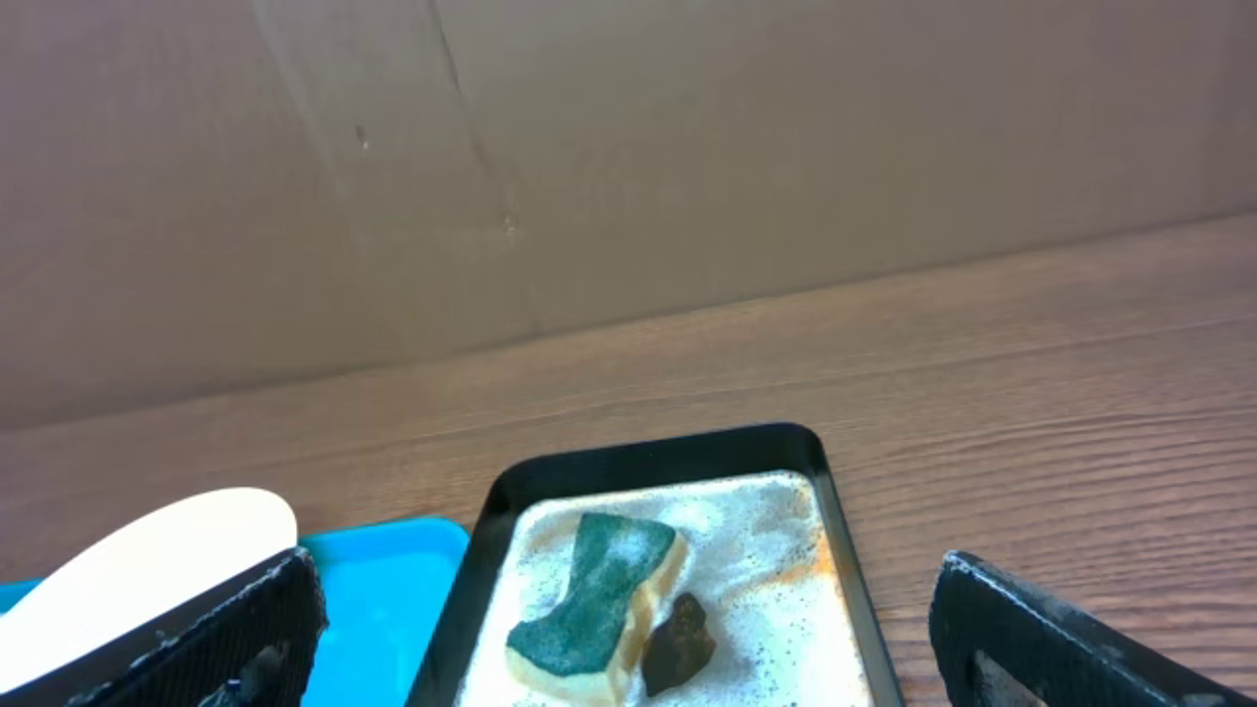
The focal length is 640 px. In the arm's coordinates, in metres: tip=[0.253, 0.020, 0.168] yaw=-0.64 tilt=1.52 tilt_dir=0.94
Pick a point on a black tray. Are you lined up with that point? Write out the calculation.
Black tray: at (749, 450)
Where the gripper would land if it went straight down: below the image
Gap right in the image ≈ 0.035 m
Gap up in the image ≈ 0.231 m
Image right, in the arm's axes = (cos(yaw), sin(yaw)) = (cos(-0.64), sin(-0.64)) = (0.802, -0.597)
Image up, in the arm's axes = (-sin(yaw), cos(yaw)) = (0.597, 0.802)
Move = gap right × image right + gap up × image up = 0.035 × (0.802, -0.597) + 0.231 × (0.597, 0.802) = (0.166, 0.164) m
New position = tip + move = (0.253, 0.020) + (0.166, 0.164) = (0.419, 0.184) m
Length of the move = √(0.166² + 0.164²) = 0.233 m
Lined up (within 0.02 m)? 0.233 ≥ 0.02, so no
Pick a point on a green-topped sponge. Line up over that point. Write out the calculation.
Green-topped sponge: at (574, 651)
Where the gripper would land if it went straight down: below the image
Gap right in the image ≈ -0.056 m
Gap up in the image ≈ 0.109 m
Image right, in the arm's axes = (cos(yaw), sin(yaw)) = (cos(-0.64), sin(-0.64)) = (0.802, -0.597)
Image up, in the arm's axes = (-sin(yaw), cos(yaw)) = (0.597, 0.802)
Move = gap right × image right + gap up × image up = -0.056 × (0.802, -0.597) + 0.109 × (0.597, 0.802) = (0.020, 0.121) m
New position = tip + move = (0.253, 0.020) + (0.020, 0.121) = (0.273, 0.141) m
Length of the move = √(0.020² + 0.121²) = 0.123 m
Already lined up (within 0.02 m)? 0.123 ≥ 0.02, so no
